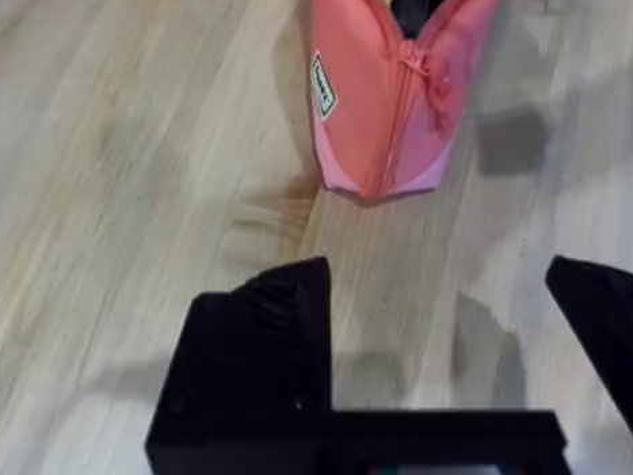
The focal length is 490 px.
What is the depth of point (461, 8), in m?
0.258
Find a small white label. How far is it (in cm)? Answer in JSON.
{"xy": [324, 94], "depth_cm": 29.6}
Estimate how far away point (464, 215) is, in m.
0.324
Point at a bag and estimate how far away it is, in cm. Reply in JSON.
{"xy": [393, 65], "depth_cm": 24.4}
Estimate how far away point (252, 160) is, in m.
0.319
